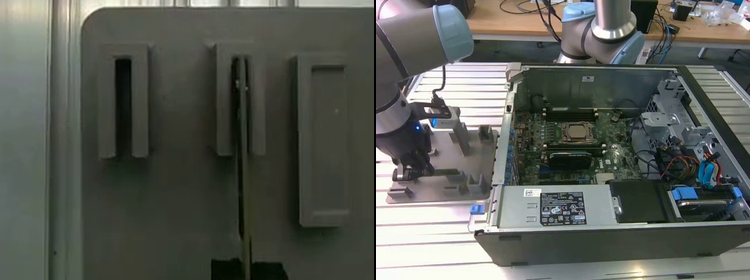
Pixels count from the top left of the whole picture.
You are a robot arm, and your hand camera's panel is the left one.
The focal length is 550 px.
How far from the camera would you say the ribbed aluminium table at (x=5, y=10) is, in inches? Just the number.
7.6

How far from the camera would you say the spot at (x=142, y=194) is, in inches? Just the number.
7.6

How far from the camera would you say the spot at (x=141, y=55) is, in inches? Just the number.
6.6

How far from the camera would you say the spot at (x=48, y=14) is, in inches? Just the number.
7.6

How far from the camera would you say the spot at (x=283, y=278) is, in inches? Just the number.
5.9

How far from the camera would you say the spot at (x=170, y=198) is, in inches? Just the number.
7.6

